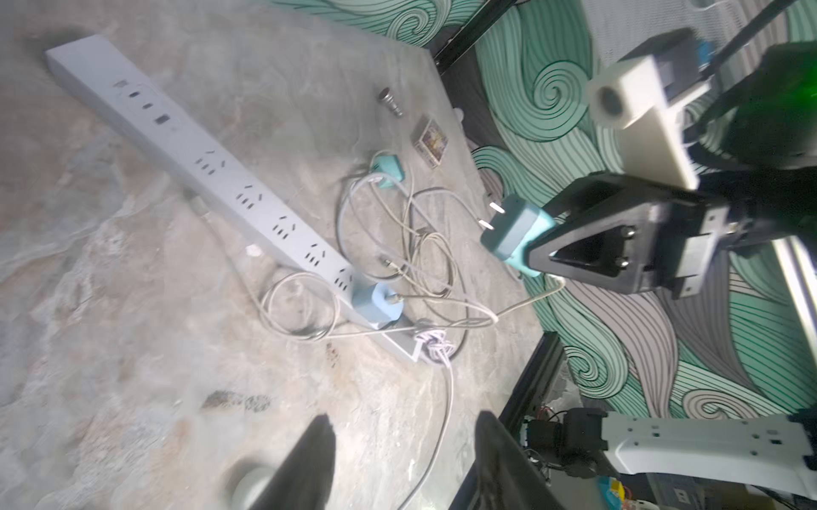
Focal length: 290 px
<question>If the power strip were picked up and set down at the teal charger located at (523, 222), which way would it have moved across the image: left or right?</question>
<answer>right</answer>
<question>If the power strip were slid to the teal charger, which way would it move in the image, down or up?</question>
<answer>down</answer>
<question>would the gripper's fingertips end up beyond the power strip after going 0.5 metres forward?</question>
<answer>yes</answer>
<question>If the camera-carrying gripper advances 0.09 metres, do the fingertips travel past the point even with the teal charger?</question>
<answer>no</answer>
